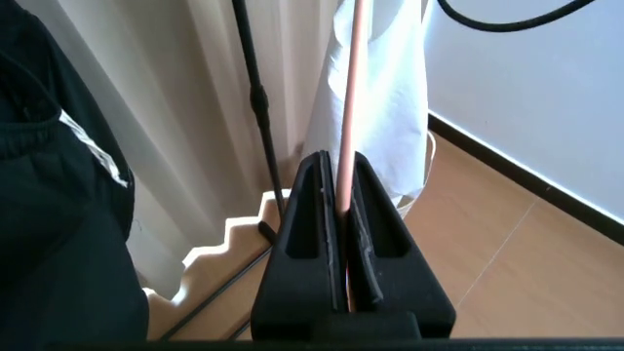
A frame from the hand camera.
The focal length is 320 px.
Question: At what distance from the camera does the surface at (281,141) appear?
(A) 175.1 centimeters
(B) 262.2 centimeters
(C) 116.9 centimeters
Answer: (C) 116.9 centimeters

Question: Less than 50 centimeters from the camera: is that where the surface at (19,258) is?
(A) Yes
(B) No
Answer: (A) Yes

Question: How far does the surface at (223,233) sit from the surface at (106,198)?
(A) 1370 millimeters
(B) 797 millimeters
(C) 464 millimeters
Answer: (B) 797 millimeters

